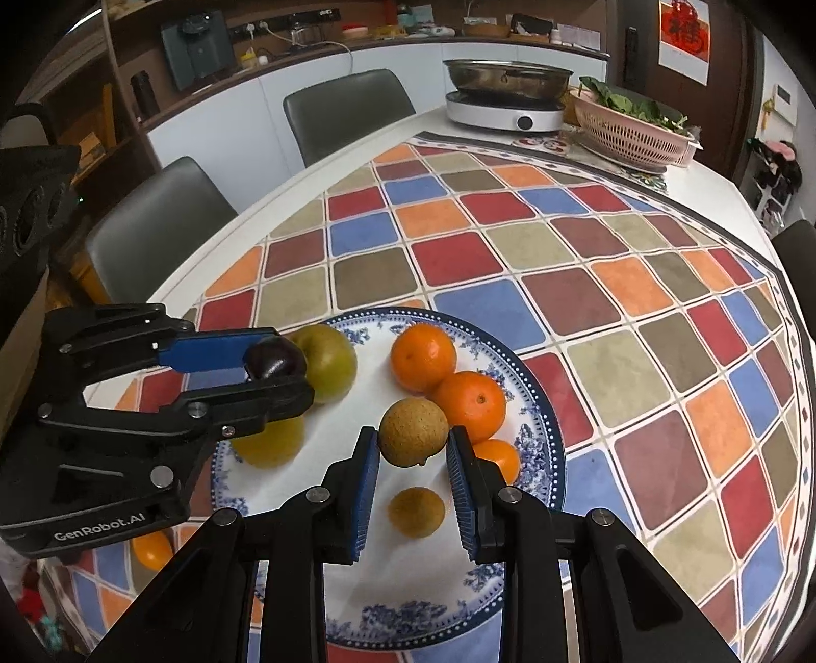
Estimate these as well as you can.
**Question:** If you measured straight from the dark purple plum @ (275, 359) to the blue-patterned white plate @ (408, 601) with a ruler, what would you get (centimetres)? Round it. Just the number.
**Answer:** 14

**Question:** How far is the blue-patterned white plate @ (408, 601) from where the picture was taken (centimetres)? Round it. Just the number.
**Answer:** 12

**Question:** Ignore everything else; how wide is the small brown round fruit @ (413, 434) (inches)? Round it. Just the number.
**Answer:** 1

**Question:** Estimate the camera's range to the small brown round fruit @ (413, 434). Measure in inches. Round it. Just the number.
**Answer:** 4

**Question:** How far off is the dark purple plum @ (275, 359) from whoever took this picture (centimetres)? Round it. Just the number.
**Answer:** 12

